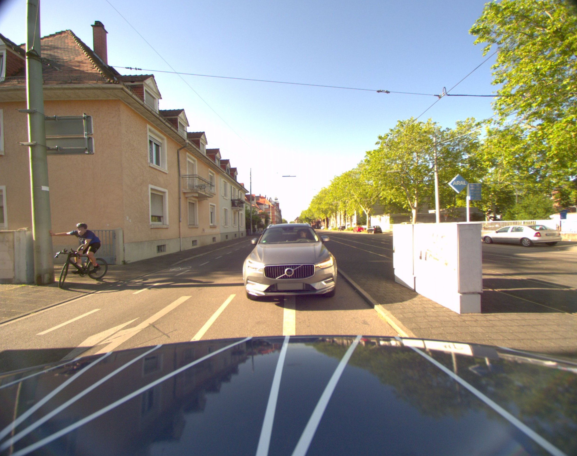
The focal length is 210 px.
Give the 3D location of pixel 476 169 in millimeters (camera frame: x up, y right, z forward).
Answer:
(6474, 20915, 23844)

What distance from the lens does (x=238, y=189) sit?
98.6ft

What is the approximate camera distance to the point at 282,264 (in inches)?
155

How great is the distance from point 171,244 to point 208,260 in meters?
3.11

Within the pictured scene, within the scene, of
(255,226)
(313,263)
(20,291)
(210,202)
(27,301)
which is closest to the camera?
(313,263)

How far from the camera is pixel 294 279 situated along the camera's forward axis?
376cm

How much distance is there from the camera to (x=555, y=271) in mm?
6370

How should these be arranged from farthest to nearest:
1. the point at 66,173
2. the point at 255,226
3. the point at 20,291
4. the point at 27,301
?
1. the point at 255,226
2. the point at 66,173
3. the point at 20,291
4. the point at 27,301

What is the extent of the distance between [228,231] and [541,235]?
84.4ft

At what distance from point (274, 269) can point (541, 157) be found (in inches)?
739

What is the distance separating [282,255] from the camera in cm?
447

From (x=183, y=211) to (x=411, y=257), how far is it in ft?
46.7

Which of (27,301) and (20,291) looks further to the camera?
(20,291)

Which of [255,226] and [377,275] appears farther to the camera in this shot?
[255,226]

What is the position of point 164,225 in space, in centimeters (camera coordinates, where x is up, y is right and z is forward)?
(16, -733, 1249)

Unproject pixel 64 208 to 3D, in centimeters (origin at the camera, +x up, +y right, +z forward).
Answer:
(86, -969, 917)

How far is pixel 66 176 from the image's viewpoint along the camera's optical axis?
360 inches

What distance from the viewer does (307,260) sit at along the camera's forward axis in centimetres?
421

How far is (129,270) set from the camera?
8.71m

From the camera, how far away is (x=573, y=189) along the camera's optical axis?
36029 millimetres

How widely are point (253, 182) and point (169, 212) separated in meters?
25.9

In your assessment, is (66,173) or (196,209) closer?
(66,173)

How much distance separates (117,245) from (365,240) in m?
18.2
